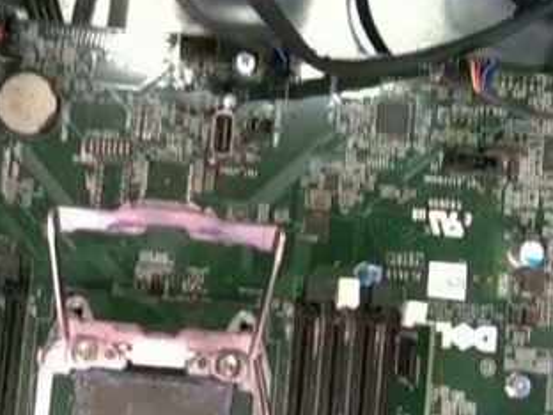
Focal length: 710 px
Guess how far the load plate near column 163, row 268 is from the lens. I need it in m. Answer: About 0.232 m
Depth reading at the motherboard near column 456, row 238 (m)? Answer: About 0.248 m
What depth would a depth sensor at the camera report for pixel column 488, row 139 (m)? Answer: About 0.254 m
Please tell me the depth of pixel column 55, row 146 as seen from the camera. I need it in m. Answer: About 0.231 m
Please tell me the depth of pixel column 417, row 195 as seen from the camera. I need it in m. Answer: About 0.248 m
Pixel column 493, row 32 is how far from the camera (m)? Answer: About 0.242 m
